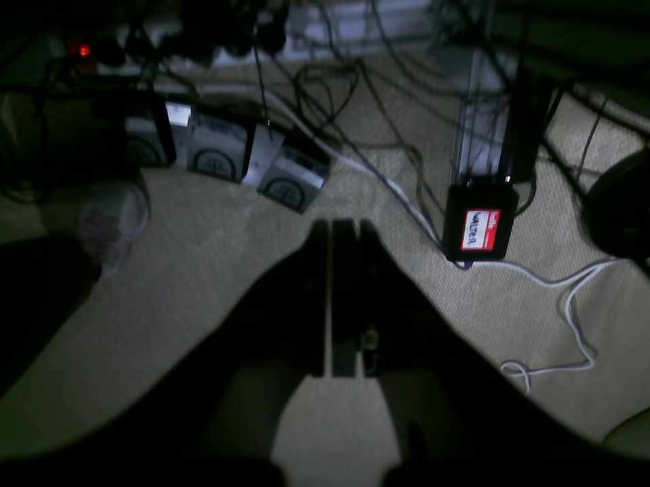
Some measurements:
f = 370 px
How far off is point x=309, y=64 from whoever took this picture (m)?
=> ~0.547 m
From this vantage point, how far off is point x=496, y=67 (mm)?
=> ~451 mm
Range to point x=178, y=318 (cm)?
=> ~85.2 cm
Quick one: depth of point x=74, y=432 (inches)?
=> ~45.8 in
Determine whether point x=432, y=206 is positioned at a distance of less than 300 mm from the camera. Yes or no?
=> No
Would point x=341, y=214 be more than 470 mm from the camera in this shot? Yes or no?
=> Yes
